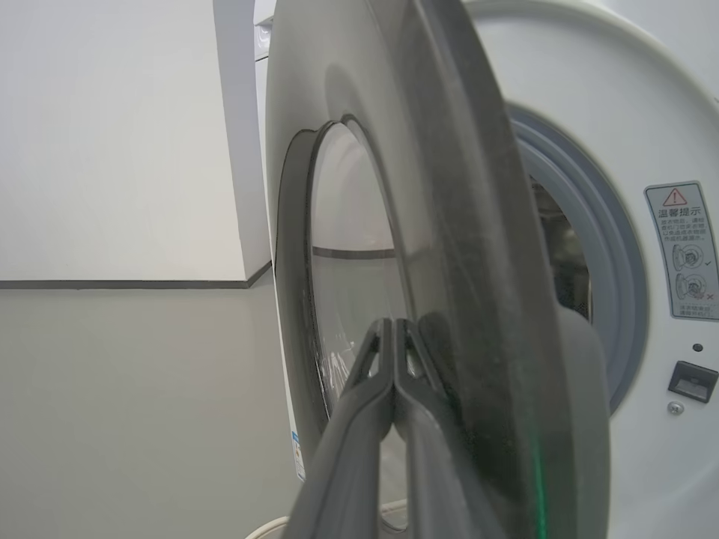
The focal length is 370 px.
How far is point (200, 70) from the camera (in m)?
1.240
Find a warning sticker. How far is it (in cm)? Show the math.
Position in the image: (676, 203)
Endpoints: (672, 184), (702, 319)
Apparent span = √((702 - 672)² + (319 - 184)²) = 138 px
Physical span ≈ 7.3 cm
Depth = focal length × physical span / apparent span = 370 × 7.3 / 138 = 19.6 cm
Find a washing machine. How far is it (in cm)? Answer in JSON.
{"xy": [583, 156], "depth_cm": 21.3}
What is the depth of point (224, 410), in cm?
82.3
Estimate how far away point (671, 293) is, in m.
0.199
